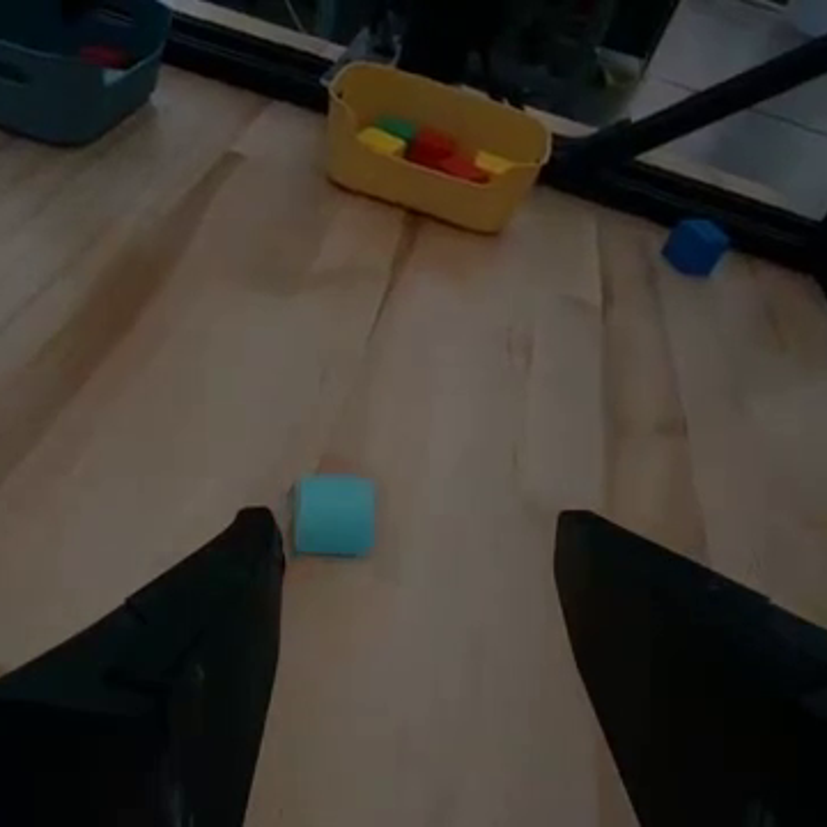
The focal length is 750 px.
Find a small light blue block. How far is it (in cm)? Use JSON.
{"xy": [334, 495], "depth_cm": 29.1}
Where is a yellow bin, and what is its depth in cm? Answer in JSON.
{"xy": [373, 90], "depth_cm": 54.3}
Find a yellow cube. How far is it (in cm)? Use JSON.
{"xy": [384, 141], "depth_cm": 52.4}
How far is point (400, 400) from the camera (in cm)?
37.0
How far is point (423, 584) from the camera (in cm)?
29.3
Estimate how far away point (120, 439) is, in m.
0.310
